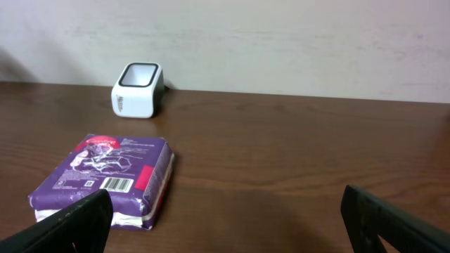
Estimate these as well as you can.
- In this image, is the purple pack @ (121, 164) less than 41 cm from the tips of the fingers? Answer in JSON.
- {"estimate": true}
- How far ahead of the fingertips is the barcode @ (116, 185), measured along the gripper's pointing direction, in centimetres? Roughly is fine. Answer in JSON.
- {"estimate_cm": 12}
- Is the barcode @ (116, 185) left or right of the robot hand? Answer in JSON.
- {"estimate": "left"}
